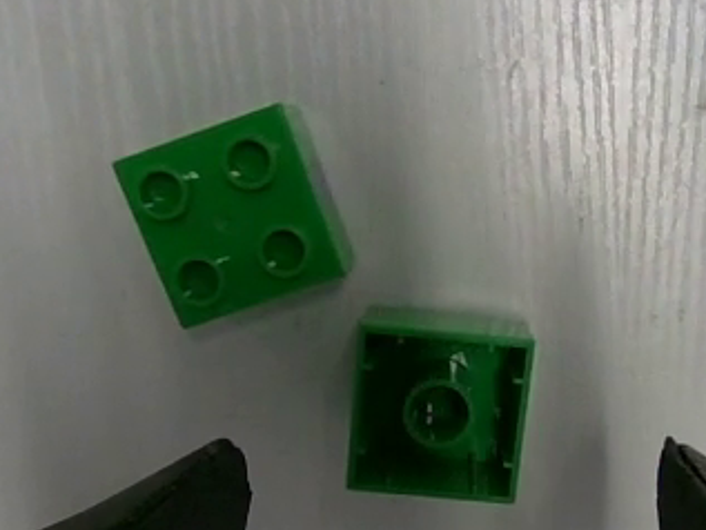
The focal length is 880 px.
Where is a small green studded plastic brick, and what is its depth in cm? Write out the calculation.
Position in the image: (230, 201)
Edge pixels: (148, 248), (324, 184)
Span in the image = √((324 - 148)² + (248 - 184)²) = 187 px
Actual span ≈ 3.3 cm
Depth = focal length · actual span / span in the image = 880 · 3.3 / 187 = 15.5 cm
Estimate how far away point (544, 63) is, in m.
0.165
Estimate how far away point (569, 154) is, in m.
0.170
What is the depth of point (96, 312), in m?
0.175
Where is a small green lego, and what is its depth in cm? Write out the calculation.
Position in the image: (444, 375)
Edge pixels: (355, 397), (524, 411)
Span in the image = √((524 - 355)² + (411 - 397)²) = 170 px
Actual span ≈ 3.1 cm
Depth = focal length · actual span / span in the image = 880 · 3.1 / 170 = 16.0 cm
